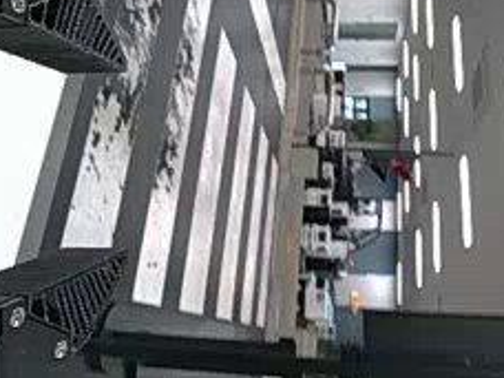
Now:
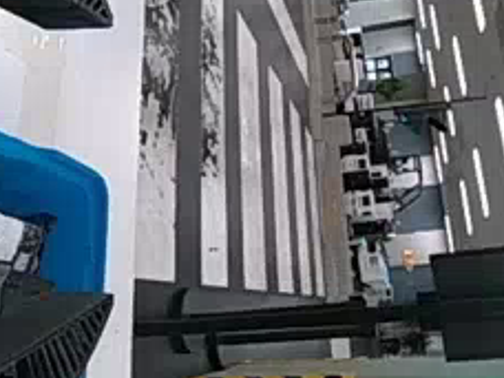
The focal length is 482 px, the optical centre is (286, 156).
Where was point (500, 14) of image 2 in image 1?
[477, 77]
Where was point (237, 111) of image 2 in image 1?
[204, 128]
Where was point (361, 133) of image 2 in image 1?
[328, 169]
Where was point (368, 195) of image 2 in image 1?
[325, 231]
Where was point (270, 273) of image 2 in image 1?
[210, 296]
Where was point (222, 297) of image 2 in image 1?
[152, 316]
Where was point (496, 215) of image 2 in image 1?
[446, 272]
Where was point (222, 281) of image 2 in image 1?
[155, 299]
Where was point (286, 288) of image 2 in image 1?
[224, 314]
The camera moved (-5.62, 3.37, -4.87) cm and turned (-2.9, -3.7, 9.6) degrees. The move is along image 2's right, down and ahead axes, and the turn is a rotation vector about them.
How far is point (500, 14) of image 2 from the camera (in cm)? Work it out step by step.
Match in image 1: (477, 77)
Lens distortion: small
Without the rotation = (477, 77) rotated by (2.9, 3.7, -9.6) degrees = (498, 14)
Shift in x = 498 − 500 = -2 px, too small to triangulate
Depth by eye ≈ 619.7 cm
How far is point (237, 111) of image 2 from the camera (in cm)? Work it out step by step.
Match in image 1: (204, 128)
Lens distortion: small
Without the rotation = (204, 128) rotated by (2.9, 3.7, -9.6) degrees = (230, 115)
Shift in x = 230 − 237 = -7 px, too small to triangulate
Depth by eye ≈ 364.7 cm
